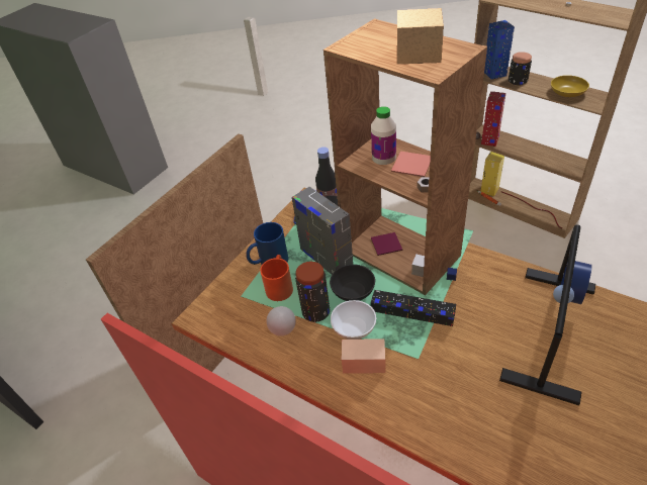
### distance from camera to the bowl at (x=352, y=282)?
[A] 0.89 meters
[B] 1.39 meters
B

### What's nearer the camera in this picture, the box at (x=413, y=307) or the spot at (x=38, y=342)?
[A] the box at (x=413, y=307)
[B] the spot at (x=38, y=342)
A

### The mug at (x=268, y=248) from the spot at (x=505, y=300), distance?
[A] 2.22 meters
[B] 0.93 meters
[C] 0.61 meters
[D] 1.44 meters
C

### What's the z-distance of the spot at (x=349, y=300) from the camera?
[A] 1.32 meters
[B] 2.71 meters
A

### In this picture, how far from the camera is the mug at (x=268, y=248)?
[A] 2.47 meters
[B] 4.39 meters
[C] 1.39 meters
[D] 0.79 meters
C

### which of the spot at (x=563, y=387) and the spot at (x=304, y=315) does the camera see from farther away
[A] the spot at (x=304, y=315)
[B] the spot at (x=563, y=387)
A

